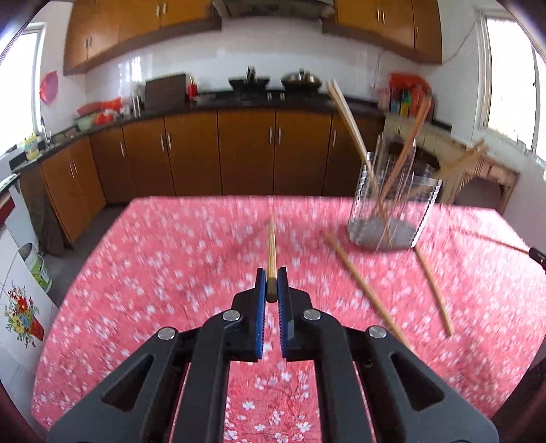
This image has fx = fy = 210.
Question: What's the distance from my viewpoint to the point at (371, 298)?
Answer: 23.2 cm

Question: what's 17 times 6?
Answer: 102

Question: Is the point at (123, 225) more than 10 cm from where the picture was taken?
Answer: Yes

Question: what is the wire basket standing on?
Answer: the table with the floral cloth

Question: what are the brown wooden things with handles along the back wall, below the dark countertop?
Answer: kitchen cabinets

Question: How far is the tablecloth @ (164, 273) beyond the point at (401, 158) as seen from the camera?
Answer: 5.1 cm

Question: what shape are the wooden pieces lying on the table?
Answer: long and thin, like sticks

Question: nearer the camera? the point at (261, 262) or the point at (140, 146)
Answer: The point at (261, 262)

